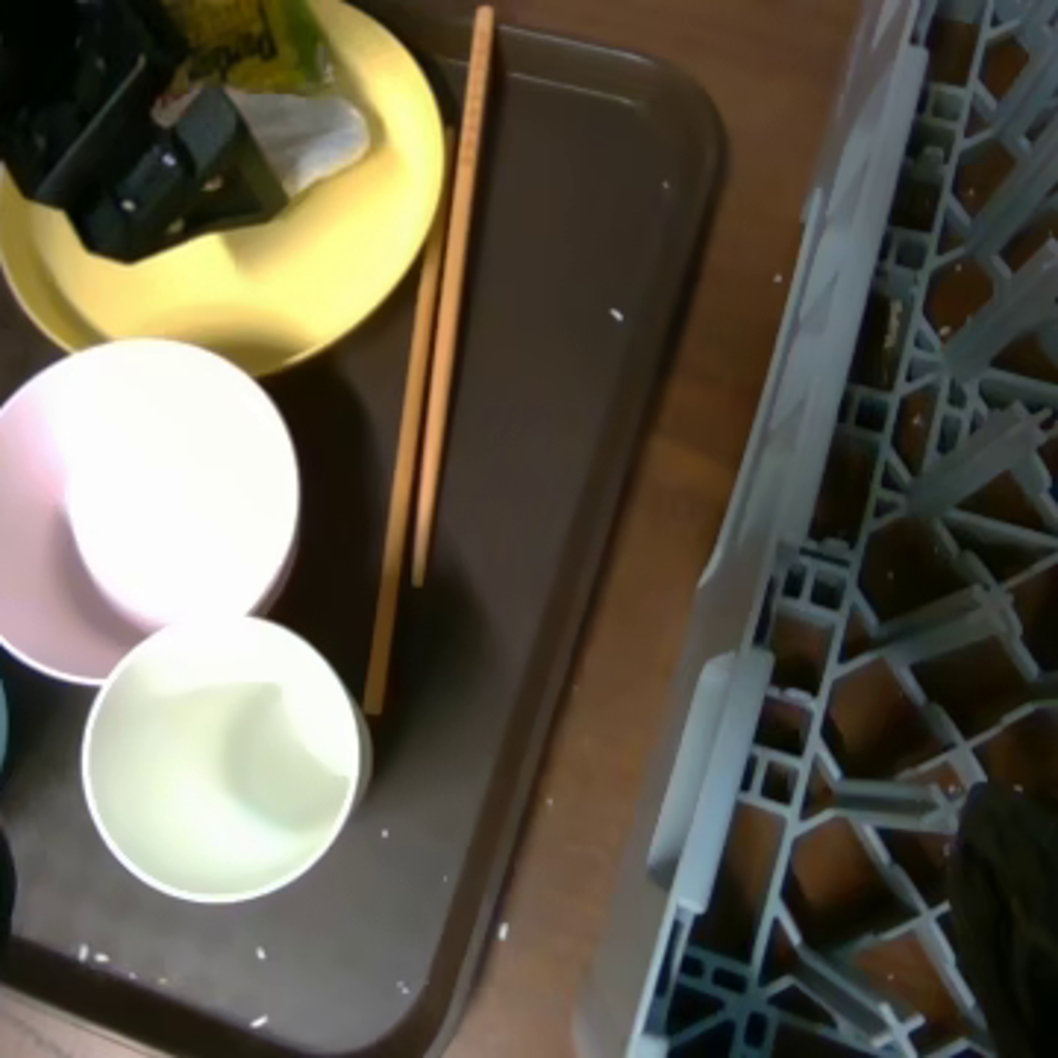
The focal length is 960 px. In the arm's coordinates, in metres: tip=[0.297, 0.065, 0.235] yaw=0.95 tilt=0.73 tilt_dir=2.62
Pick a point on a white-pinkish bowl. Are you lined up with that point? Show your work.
White-pinkish bowl: pixel (127, 509)
Spot straight below the gripper: (524, 832)
Error right in the image ≈ -0.146 m
Error up in the image ≈ 0.113 m
Image right, in the arm's axes = (cos(yaw), sin(yaw)) = (cos(0.95), sin(0.95)) = (0.582, 0.813)
Image up, in the arm's axes = (-sin(yaw), cos(yaw)) = (-0.813, 0.582)
Move = error right × image right + error up × image up = -0.146 × (0.582, 0.813) + 0.113 × (-0.813, 0.582) = (-0.177, -0.053) m
New position = tip + move = (0.297, 0.065) + (-0.177, -0.053) = (0.120, 0.012) m
Length of the move = √((-0.177)² + (-0.053)²) = 0.185 m
Lined up (within 0.02 m)? 0.185 ≥ 0.02, so no
